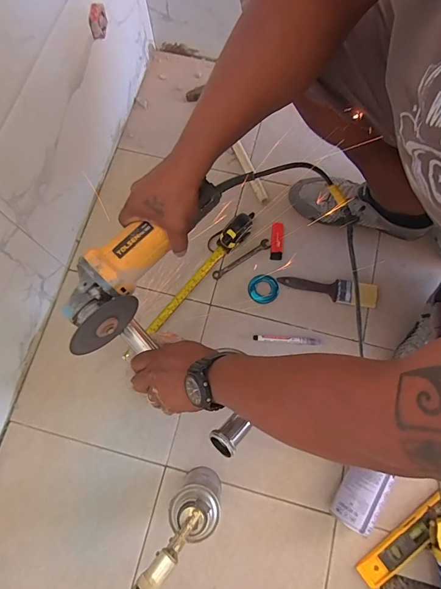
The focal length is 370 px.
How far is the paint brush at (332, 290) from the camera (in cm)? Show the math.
Edges: (276, 280), (377, 297)
Actual span across the view ≈ 20.3 cm
Span in pixels = √((377 − 276)² + (297 − 280)²) = 102 px
Depth = focal length × actual span / span in pixels = 370 × 20.3 / 102 = 73.6 cm
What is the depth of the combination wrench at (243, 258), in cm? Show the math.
Edges: (212, 277), (269, 242)
Actual span across the view ≈ 13.5 cm
Span in pixels = √((269 − 212)² + (277 − 242)²) = 67 px
Depth = focal length × actual span / span in pixels = 370 × 13.5 / 67 = 74.6 cm
